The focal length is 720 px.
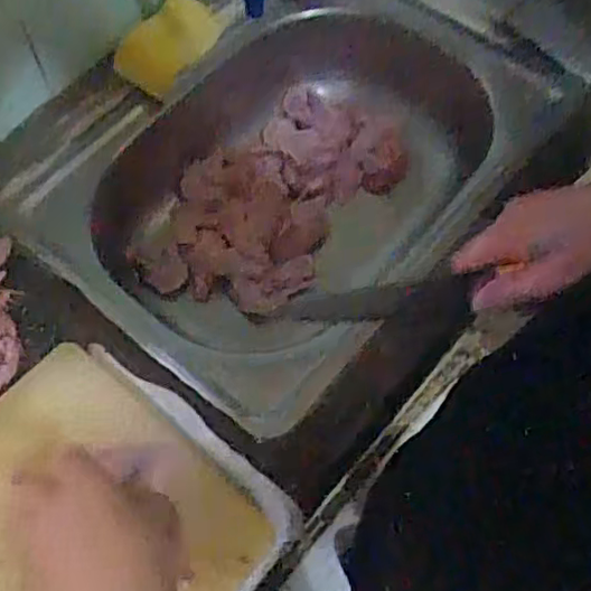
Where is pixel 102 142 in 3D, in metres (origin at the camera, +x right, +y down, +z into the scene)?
(-0.207, -0.164, 0.763)

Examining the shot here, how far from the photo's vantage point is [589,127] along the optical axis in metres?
0.769

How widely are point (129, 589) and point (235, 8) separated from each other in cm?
67.4

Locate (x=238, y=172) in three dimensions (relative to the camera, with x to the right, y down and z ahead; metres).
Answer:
(-0.067, -0.146, 0.854)

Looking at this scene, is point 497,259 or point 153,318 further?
point 153,318

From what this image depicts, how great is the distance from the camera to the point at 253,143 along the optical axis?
90.4cm

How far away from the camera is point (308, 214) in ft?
2.818

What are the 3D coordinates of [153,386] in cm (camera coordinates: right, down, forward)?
(-12.2, 7.9, 62.0)

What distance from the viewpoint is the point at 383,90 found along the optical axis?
924 mm

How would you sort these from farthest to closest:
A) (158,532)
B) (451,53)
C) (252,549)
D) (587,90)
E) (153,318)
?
(451,53)
(587,90)
(153,318)
(252,549)
(158,532)

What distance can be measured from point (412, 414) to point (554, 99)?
41.0cm

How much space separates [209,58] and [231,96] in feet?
0.191

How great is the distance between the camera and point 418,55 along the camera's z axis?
908mm

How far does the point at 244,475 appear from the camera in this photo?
585 millimetres

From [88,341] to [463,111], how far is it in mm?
540

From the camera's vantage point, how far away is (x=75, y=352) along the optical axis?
0.621m

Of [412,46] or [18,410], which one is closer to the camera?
[18,410]

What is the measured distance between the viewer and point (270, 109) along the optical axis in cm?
91.0

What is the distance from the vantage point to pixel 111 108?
775 mm

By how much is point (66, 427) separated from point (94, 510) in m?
0.177

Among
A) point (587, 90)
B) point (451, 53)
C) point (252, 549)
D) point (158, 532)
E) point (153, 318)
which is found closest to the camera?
point (158, 532)

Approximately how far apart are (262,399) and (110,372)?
0.135 m
